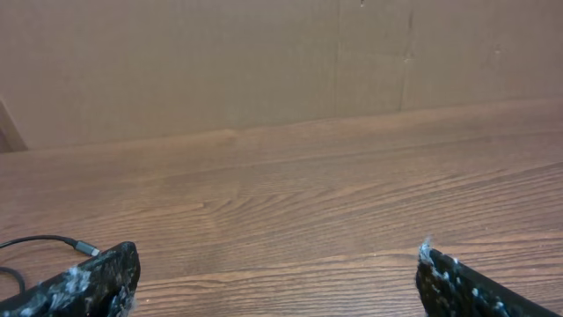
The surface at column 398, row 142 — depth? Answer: 20.1 inches
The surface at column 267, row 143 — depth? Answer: 21.6 inches
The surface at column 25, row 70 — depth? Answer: 21.3 inches
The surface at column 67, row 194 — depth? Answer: 17.7 inches
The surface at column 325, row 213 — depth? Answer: 14.3 inches
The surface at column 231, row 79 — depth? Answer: 22.8 inches
